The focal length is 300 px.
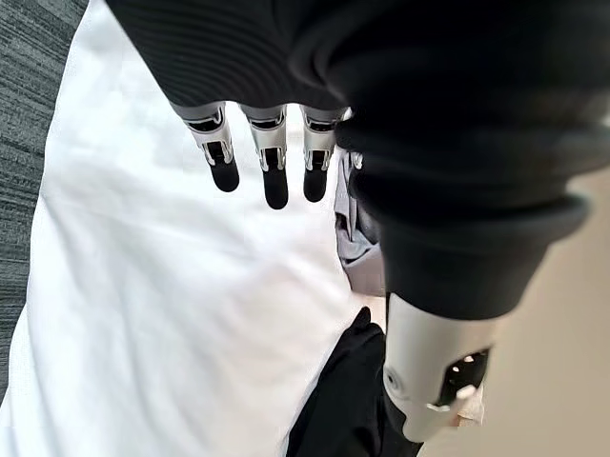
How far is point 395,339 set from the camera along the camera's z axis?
8.3 centimetres

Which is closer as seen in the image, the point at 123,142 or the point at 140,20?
the point at 140,20

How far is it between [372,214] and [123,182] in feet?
0.941

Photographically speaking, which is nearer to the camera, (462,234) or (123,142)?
(462,234)

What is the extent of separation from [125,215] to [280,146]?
0.197m

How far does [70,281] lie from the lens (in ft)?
0.882

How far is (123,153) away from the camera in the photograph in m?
0.279

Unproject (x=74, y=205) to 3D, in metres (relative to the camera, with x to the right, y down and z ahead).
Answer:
(-0.217, -0.037, 0.274)

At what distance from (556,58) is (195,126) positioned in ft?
0.411

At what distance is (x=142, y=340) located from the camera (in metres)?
0.268

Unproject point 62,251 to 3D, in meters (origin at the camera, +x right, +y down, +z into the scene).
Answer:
(-0.226, 0.006, 0.271)

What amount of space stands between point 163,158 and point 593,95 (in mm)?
304

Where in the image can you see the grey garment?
[360,242]

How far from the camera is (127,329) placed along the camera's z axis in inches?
10.54

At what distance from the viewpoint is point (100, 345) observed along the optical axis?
26.5cm

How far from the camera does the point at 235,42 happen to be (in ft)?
0.217

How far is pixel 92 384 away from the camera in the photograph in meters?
0.261

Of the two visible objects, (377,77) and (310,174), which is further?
(310,174)
